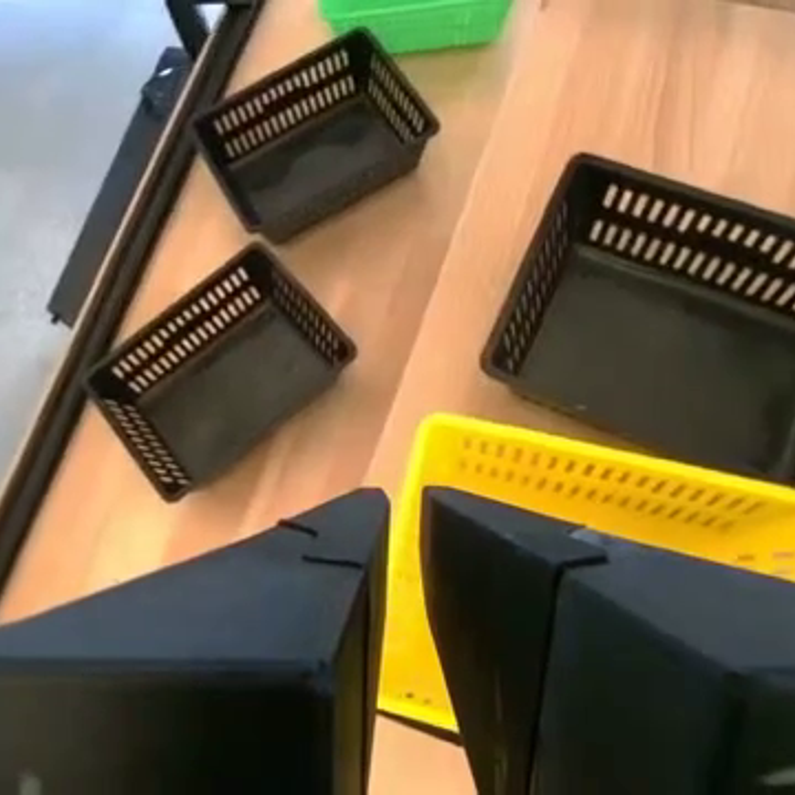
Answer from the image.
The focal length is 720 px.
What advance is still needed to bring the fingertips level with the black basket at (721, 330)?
23.7 centimetres
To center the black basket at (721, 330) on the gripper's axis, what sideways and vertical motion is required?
17.3 centimetres to the right / 2.7 centimetres down
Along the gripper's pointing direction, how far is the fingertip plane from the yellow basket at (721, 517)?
16.0 centimetres
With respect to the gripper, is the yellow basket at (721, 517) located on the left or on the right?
right
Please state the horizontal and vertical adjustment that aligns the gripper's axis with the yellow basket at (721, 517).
14.5 centimetres to the right / 8.6 centimetres down
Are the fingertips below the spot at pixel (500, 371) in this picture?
yes
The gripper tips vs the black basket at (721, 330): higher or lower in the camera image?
lower
